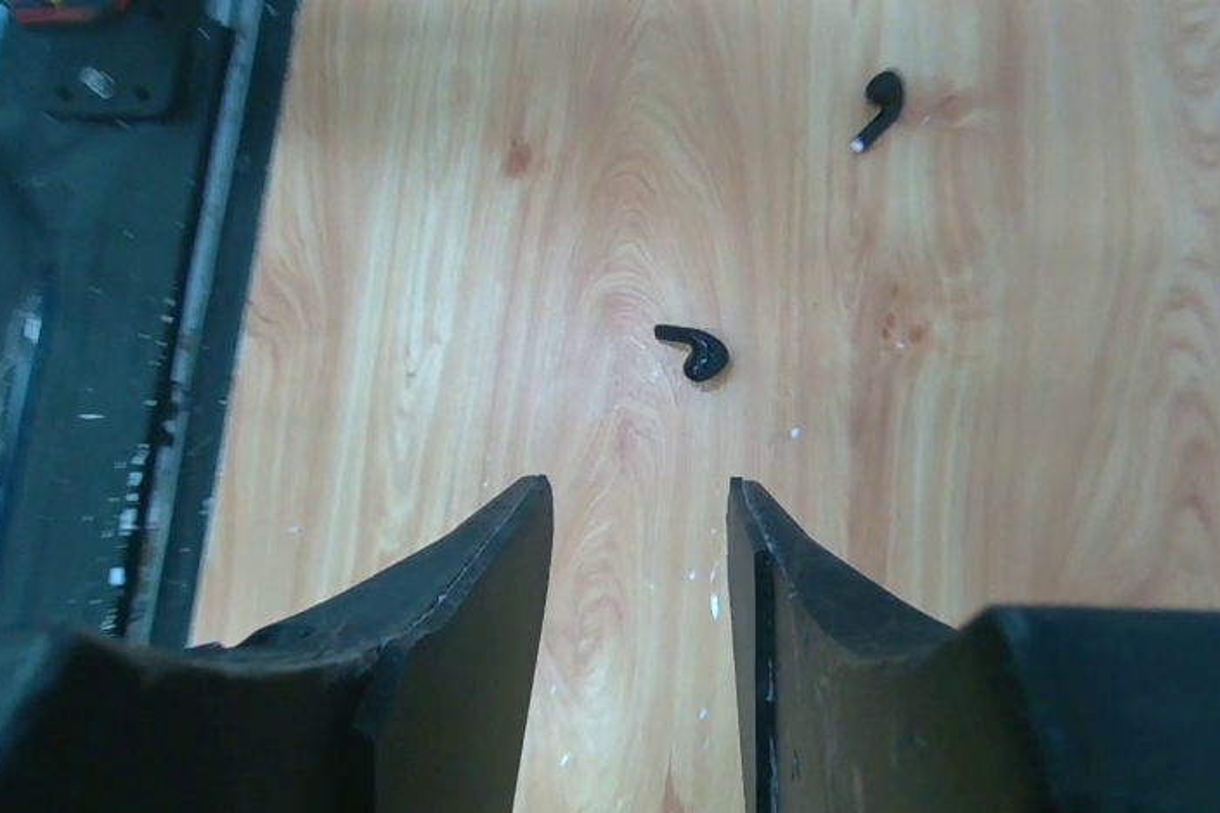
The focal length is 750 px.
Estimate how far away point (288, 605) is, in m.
0.298
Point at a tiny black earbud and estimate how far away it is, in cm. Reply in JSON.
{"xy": [884, 87], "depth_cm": 29.0}
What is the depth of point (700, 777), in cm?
26.5
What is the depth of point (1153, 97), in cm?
28.1
